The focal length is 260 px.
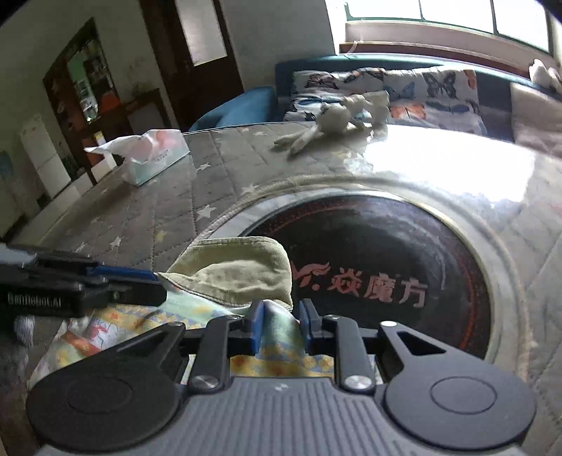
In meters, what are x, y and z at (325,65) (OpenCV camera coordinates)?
(0.282, -1.128, 1.365)

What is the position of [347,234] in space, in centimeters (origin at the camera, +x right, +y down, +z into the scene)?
(5.9, -0.7, 22.7)

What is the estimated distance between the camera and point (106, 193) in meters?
0.432

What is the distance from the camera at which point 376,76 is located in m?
1.207

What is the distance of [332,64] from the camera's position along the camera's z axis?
4.408ft

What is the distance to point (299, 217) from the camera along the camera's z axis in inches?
10.15

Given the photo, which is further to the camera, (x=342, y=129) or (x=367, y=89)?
(x=367, y=89)

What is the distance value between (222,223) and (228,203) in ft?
0.123

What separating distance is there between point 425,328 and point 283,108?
1.670 meters

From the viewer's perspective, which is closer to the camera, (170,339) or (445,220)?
(170,339)

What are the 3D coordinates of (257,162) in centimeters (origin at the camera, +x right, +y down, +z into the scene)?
(-3.3, -11.5, 36.1)

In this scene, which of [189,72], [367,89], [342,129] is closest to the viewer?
[342,129]

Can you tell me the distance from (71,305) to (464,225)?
12.04 inches

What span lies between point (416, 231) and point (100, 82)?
149.95 inches

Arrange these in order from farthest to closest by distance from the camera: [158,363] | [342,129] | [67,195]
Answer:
[67,195] > [342,129] > [158,363]

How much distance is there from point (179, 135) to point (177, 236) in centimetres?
25.7

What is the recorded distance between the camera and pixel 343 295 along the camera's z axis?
0.183 metres

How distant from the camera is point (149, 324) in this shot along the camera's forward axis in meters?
0.164

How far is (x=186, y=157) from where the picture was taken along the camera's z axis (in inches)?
17.82

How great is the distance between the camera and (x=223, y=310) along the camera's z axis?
156 mm

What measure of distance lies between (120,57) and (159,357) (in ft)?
10.455

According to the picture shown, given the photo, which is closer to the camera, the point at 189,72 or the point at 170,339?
the point at 170,339

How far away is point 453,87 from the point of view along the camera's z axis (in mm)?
1031
